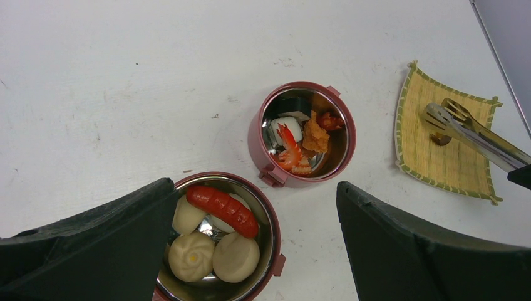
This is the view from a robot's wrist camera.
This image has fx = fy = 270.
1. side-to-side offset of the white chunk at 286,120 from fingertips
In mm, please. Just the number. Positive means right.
+36
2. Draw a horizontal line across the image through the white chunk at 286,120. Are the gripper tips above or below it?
Below
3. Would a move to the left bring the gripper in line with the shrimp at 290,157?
No
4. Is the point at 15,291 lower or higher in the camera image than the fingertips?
Lower
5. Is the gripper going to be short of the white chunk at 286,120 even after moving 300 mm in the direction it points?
No
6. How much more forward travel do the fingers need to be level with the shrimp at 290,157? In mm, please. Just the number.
163
